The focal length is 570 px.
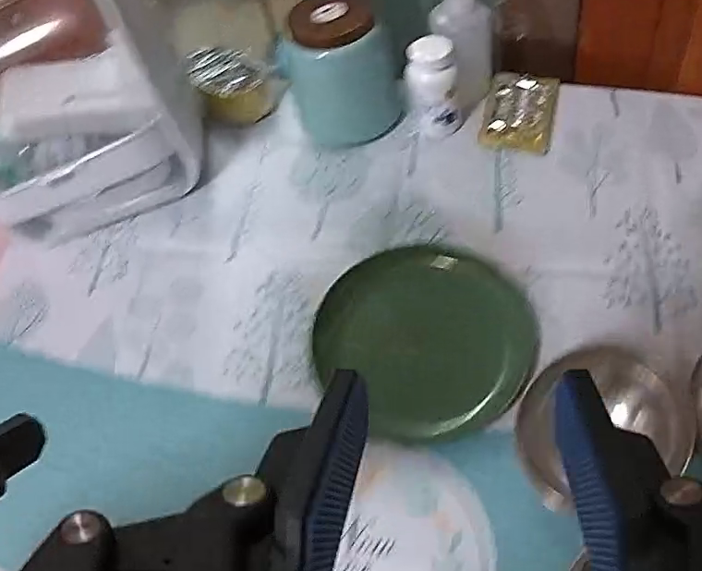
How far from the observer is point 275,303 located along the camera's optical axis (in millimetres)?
501

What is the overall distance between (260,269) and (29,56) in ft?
1.008

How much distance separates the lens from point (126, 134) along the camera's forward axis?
1.612ft

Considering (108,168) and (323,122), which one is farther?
(323,122)

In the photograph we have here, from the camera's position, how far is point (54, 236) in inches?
23.11

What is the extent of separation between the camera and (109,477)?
1.477ft

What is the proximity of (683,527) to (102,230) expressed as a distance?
626mm

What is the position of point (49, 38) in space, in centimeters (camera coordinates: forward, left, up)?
(43.4, 29.1, 21.4)

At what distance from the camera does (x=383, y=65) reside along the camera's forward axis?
50.8cm

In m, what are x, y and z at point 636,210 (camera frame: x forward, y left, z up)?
(0.471, -0.263, 0.068)

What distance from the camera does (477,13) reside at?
493 mm

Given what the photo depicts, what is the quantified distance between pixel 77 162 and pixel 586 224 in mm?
479

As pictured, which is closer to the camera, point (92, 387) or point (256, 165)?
point (92, 387)

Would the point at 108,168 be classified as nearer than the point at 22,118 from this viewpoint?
No

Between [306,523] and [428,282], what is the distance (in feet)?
1.315

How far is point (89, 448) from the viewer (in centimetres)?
46.7

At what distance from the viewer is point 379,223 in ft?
1.708

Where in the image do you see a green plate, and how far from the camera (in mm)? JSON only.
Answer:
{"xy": [427, 345], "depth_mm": 447}
